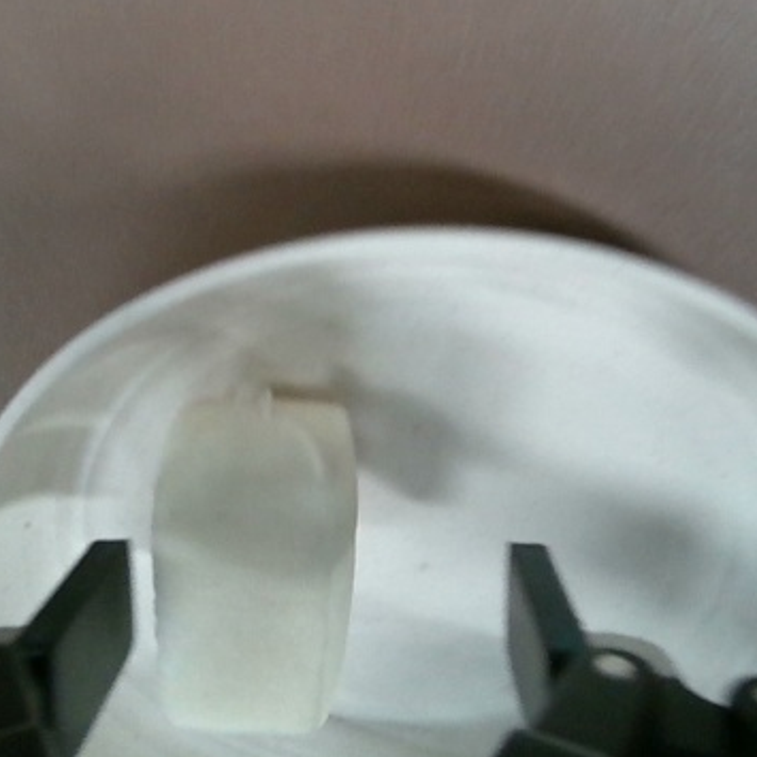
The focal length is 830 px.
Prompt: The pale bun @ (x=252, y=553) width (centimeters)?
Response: about 3.6 centimeters

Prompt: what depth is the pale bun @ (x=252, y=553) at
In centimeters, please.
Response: about 14.8 centimeters

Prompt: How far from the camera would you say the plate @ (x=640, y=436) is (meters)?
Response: about 0.173 meters

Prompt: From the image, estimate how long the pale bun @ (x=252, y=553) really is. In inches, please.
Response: about 2.6 inches

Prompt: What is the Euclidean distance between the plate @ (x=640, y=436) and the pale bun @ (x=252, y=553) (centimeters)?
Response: about 8.3 centimeters

